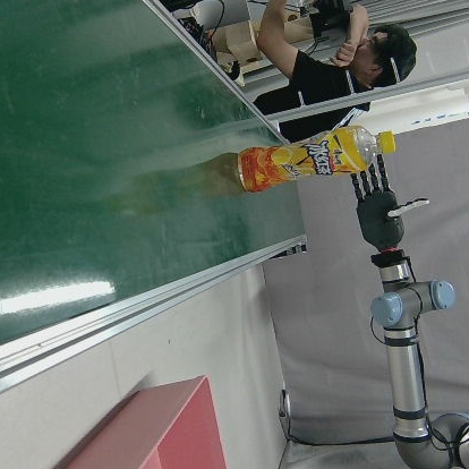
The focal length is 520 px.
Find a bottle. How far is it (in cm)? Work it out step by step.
Location: (340, 151)
Edges: (313, 138), (320, 174)
Apparent size = √((320 - 313)² + (174 - 138)²) = 37 px
Actual size ≈ 5.6 cm
Distance from the camera = focal length × actual size / apparent size = 520 × 5.6 / 37 = 78.7 cm
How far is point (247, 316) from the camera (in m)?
1.471
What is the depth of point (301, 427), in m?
1.739
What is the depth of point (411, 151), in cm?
164.9
